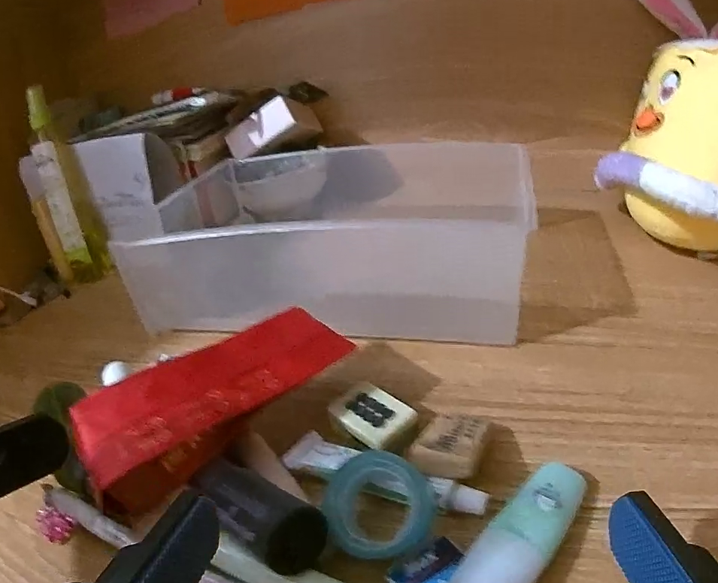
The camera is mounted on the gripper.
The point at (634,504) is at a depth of 82 mm.
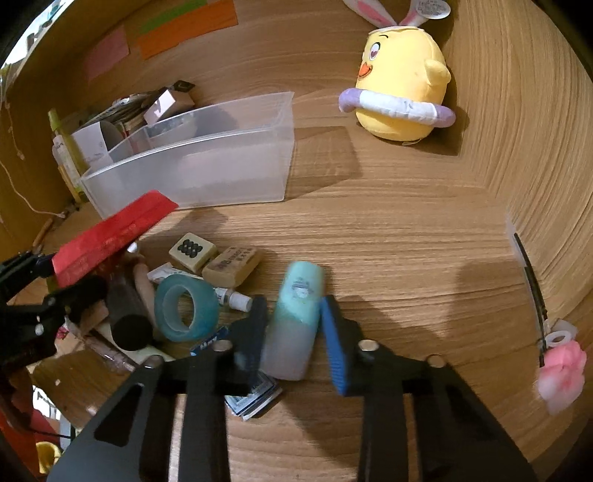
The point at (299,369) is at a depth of 101 mm.
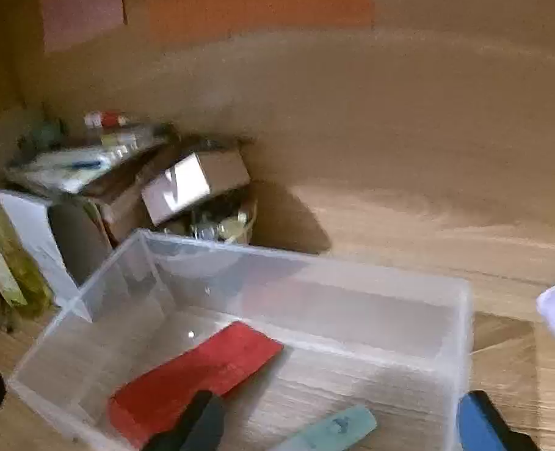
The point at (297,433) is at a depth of 214 mm.
